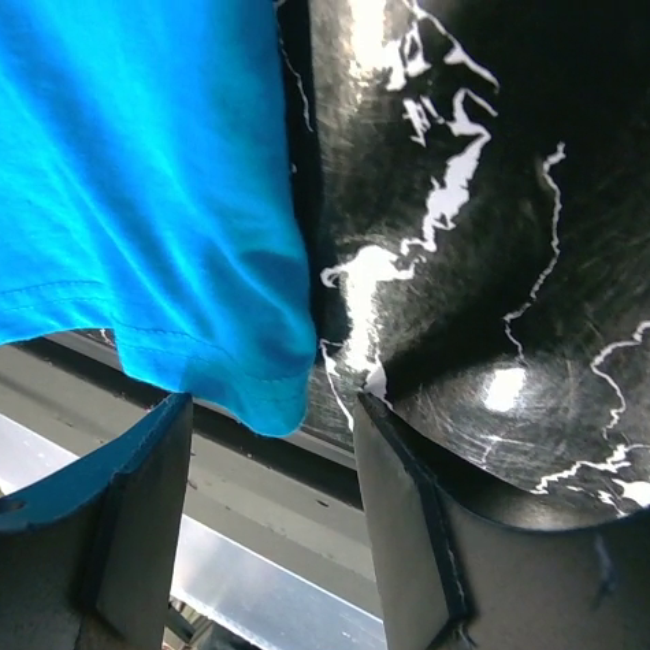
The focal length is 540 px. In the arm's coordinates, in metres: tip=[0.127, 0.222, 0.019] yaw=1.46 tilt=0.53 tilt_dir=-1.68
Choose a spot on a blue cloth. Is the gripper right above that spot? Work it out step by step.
Blue cloth: pixel (63, 156)
Where the gripper would land: (271, 404)
Error right in the image ≈ -0.048 m
Error up in the image ≈ 0.064 m
Image right, in the arm's axes = (cos(yaw), sin(yaw)) = (cos(1.46), sin(1.46)) = (0.111, 0.994)
Image up, in the arm's axes = (-sin(yaw), cos(yaw)) = (-0.994, 0.111)
Move = error right × image right + error up × image up = -0.048 × (0.111, 0.994) + 0.064 × (-0.994, 0.111) = (-0.069, -0.041) m
New position = tip + move = (0.127, 0.222) + (-0.069, -0.041) = (0.058, 0.181) m
Length of the move = √((-0.069)² + (-0.041)²) = 0.080 m
Lined up (within 0.02 m)? 0.080 ≥ 0.02, so no
